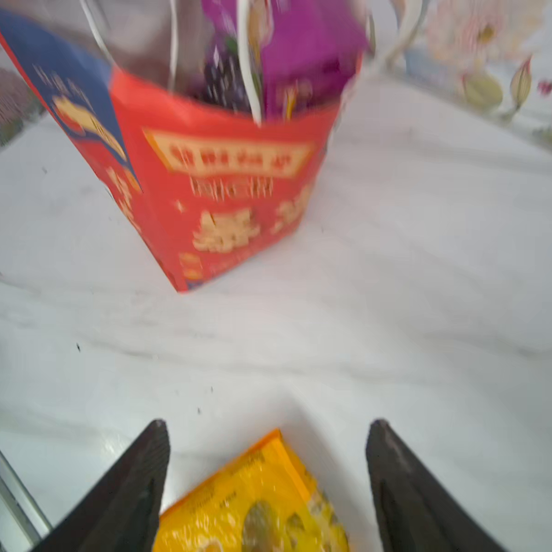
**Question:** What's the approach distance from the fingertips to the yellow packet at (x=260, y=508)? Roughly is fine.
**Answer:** approximately 8 cm

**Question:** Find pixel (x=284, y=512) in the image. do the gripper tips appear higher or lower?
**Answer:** higher

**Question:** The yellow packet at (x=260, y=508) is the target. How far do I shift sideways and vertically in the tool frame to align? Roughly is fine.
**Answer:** 1 cm left and 19 cm down

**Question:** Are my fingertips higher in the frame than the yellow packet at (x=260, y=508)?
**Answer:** yes

